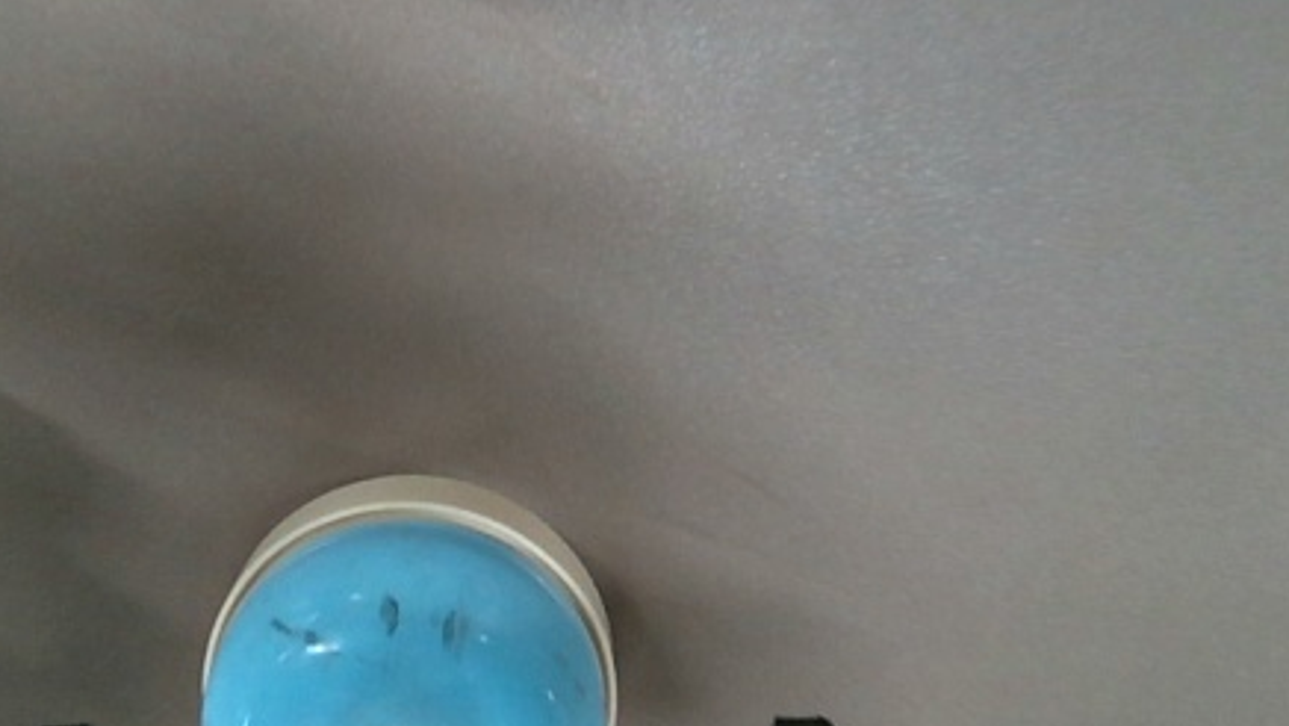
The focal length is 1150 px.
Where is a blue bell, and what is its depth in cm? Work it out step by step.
Pixel: (405, 697)
Edges: (202, 700), (615, 700)
Size in pixels = 615 - 202 = 413 px
Real size: about 5.8 cm
Depth = focal length * real size / size in pixels = 1150 * 5.8 / 413 = 16.2 cm
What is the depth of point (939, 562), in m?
0.183
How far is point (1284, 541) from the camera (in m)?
0.182
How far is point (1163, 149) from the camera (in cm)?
17.3
